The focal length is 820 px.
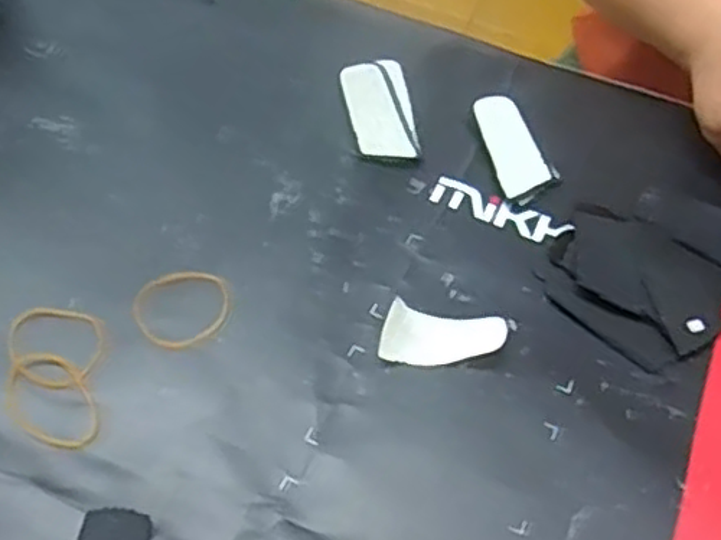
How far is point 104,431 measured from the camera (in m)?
0.35

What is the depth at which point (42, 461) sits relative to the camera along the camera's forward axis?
0.35 m

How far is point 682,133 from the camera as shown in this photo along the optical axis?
474 mm

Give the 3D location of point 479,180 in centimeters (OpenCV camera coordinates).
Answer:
(6.4, -4.8, 44.4)

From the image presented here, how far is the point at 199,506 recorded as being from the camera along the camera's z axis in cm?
34.0

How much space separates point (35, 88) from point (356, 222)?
7.79 inches

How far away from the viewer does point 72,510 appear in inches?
13.32

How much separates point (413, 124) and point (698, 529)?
249mm

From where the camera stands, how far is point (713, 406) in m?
0.38

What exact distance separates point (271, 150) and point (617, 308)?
19.8cm

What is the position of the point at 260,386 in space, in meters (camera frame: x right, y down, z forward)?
(-0.045, 0.052, 0.370)

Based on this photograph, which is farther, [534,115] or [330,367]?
[534,115]

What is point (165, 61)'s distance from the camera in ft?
1.58

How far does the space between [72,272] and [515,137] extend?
244 millimetres

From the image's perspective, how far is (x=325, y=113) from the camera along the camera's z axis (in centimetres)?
45.7

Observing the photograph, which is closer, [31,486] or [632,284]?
[31,486]

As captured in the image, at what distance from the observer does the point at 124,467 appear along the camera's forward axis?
0.35 m

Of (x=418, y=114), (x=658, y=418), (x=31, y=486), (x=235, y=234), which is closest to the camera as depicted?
(x=31, y=486)

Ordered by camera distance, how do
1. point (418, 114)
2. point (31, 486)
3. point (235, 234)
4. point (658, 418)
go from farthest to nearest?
1. point (418, 114)
2. point (235, 234)
3. point (658, 418)
4. point (31, 486)

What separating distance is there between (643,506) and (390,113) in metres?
0.24

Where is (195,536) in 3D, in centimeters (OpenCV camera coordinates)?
(-6.7, 10.8, 33.5)

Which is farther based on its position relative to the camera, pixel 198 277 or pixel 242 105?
pixel 242 105

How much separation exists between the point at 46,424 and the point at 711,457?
293mm
